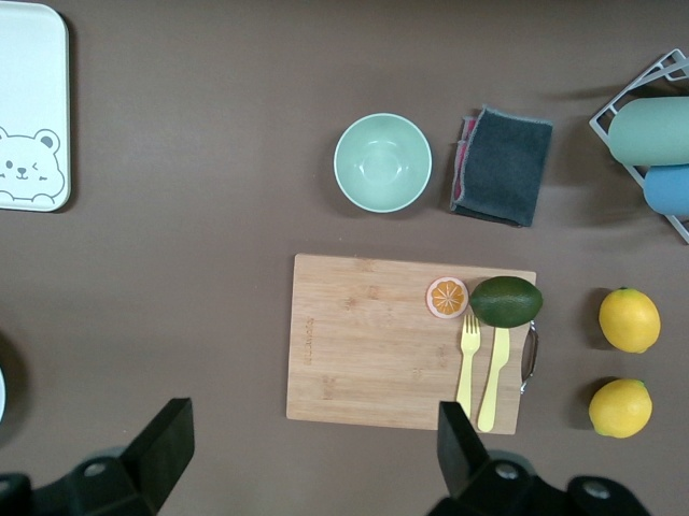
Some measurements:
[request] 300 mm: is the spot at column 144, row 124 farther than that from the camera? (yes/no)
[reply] yes
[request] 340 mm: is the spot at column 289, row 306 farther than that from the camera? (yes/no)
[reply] yes
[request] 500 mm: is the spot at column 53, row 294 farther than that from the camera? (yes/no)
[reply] yes
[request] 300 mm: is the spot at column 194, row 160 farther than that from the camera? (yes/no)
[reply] yes
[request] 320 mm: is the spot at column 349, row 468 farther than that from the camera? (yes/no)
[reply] yes
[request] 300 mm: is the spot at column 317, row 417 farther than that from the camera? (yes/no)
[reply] yes
